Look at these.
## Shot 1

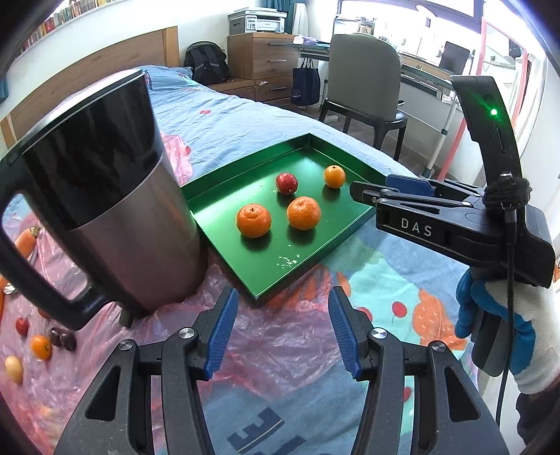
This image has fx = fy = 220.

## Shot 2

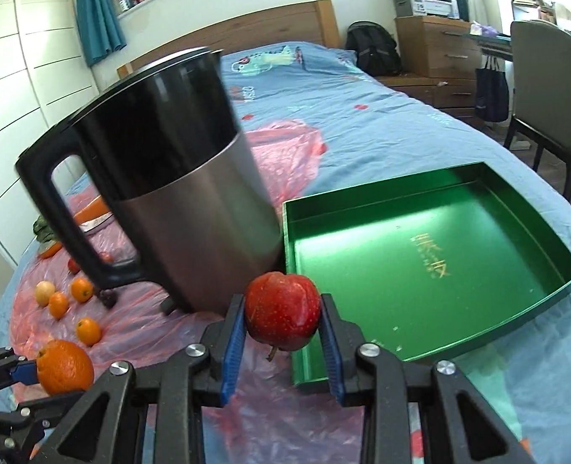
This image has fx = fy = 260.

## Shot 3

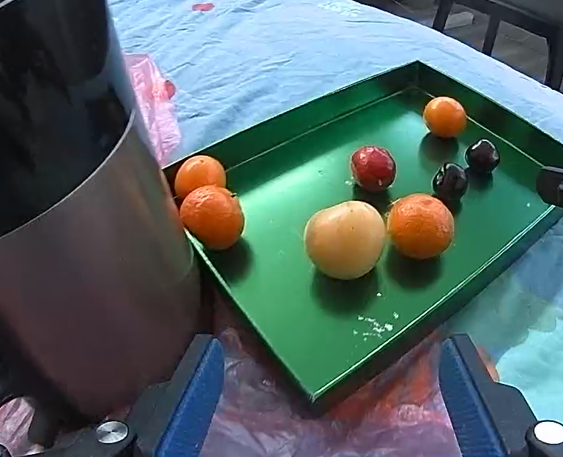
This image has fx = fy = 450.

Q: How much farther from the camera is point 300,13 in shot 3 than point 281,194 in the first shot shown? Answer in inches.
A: 11.6
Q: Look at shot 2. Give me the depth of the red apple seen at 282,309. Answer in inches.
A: 3.9
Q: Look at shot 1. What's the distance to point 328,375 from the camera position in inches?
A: 6.9
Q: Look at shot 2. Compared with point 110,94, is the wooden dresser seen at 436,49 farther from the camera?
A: yep
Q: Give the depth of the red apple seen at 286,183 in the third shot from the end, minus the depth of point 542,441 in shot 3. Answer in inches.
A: 9.9
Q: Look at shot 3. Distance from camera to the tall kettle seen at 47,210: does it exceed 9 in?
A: nope
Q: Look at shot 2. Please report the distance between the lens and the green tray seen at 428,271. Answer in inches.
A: 9.0
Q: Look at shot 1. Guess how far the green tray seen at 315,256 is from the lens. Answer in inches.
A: 9.6
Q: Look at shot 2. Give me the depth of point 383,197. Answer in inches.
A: 12.5
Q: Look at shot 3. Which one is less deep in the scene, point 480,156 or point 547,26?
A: point 480,156
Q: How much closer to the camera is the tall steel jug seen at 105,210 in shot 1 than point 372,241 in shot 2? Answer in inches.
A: 6.6
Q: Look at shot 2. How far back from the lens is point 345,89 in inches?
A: 34.0
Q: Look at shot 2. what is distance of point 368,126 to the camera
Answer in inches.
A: 20.5
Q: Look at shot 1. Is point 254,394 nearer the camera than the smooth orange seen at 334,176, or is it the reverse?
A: point 254,394
